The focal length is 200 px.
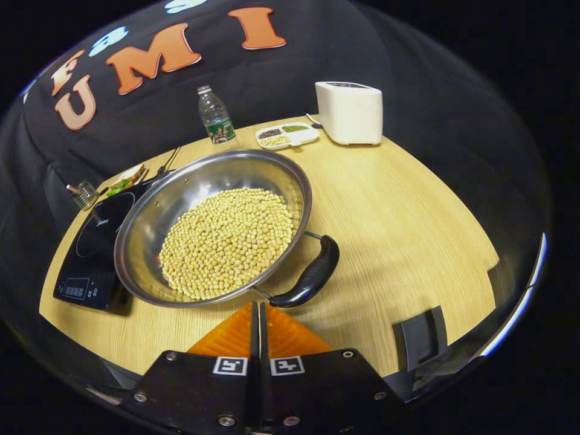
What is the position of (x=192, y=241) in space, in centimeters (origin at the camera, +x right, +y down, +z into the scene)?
(-13.3, 3.7, 23.9)

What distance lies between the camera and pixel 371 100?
29.9 centimetres

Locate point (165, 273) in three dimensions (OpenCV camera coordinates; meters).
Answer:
(-0.158, 0.084, 0.203)

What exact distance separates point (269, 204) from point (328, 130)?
0.29 m

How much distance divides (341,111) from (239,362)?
437 mm

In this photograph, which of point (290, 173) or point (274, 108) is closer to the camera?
point (290, 173)

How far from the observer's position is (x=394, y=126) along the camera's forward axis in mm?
678

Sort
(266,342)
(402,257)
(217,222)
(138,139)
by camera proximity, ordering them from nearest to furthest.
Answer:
(266,342) → (402,257) → (217,222) → (138,139)

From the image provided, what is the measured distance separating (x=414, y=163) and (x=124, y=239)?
0.54m

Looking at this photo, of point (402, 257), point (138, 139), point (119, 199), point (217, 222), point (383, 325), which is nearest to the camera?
point (383, 325)

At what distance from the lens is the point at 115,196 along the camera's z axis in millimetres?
329

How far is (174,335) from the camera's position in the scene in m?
0.15

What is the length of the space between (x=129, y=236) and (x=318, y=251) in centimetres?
25.6

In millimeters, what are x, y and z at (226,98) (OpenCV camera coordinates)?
(-199, -482, 536)

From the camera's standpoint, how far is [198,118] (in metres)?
0.56

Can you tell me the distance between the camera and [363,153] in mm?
374

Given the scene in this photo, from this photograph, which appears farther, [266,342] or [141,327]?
[141,327]

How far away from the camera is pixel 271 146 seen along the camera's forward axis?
0.41m

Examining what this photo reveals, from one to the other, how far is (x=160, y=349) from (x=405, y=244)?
33.4cm

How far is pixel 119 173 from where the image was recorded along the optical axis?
23.44 inches

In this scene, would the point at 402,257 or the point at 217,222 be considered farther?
the point at 217,222

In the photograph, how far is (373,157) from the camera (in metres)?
0.36

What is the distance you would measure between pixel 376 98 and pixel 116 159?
95.5cm
